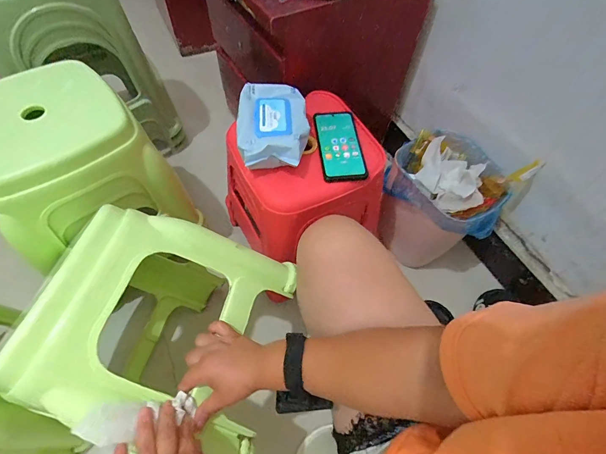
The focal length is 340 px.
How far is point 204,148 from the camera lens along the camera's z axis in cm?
109.6

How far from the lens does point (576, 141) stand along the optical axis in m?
0.63

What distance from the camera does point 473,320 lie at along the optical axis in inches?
12.36

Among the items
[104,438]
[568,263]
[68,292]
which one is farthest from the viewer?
[568,263]

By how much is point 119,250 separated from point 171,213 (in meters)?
0.30

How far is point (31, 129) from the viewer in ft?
1.83

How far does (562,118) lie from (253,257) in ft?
3.50

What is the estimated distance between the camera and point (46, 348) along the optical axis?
1.213 feet

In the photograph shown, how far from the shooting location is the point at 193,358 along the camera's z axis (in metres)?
0.43

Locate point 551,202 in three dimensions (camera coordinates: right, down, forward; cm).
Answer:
(53.2, -5.3, 71.9)

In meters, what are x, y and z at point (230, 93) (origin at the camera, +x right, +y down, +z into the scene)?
(-0.245, -0.451, 1.124)

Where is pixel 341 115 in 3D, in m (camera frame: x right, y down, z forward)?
(0.077, -0.222, 0.663)

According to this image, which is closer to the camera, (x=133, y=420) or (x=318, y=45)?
(x=133, y=420)

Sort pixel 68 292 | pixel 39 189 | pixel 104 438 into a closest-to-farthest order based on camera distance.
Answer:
pixel 104 438, pixel 68 292, pixel 39 189

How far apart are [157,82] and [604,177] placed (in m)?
1.09

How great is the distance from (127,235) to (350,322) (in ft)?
1.03

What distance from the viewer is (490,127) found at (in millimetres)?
1076

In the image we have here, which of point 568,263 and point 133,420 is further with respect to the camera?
point 568,263

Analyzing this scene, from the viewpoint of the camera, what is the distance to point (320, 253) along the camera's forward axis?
1.327 ft

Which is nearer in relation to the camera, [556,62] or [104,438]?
[104,438]

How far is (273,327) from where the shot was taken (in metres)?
0.82

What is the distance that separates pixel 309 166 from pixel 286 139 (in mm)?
77

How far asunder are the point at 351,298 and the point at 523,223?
648 millimetres
